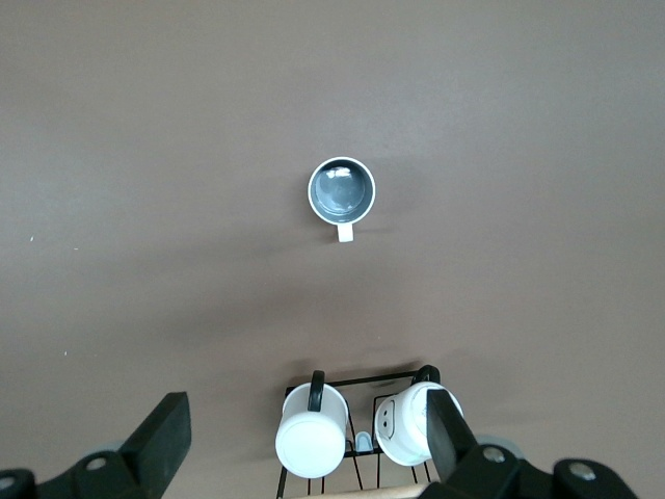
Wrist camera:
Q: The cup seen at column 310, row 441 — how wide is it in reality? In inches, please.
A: roughly 3.2in
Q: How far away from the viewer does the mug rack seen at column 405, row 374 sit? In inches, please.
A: roughly 24.9in
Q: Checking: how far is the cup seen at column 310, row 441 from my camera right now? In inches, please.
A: roughly 19.4in
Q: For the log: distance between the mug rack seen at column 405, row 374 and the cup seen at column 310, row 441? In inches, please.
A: roughly 8.0in
